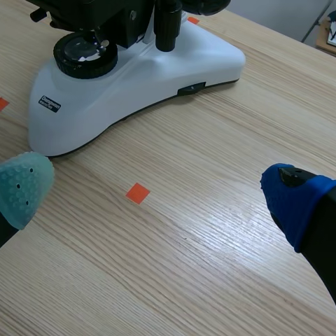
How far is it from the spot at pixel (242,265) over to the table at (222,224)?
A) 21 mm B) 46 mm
B

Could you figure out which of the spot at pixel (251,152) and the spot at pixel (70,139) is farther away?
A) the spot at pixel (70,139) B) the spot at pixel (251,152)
B

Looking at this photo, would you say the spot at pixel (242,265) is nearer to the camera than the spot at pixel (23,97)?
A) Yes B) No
A

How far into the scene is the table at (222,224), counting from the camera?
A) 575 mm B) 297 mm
B

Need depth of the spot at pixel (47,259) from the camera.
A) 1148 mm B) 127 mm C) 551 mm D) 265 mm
D

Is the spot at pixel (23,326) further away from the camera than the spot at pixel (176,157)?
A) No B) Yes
A

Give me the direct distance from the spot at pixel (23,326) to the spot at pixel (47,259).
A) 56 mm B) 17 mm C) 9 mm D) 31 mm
A

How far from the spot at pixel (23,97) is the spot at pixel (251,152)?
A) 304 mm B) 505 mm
A

